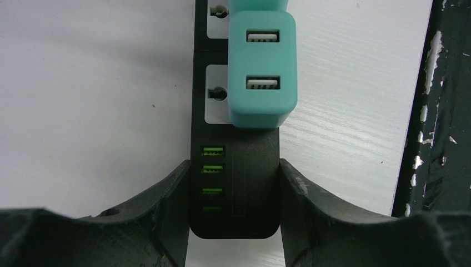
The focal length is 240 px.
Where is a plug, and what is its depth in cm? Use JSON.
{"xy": [262, 69], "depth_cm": 8.6}
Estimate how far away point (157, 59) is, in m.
0.167
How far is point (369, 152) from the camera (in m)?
0.161
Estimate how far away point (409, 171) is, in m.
0.159
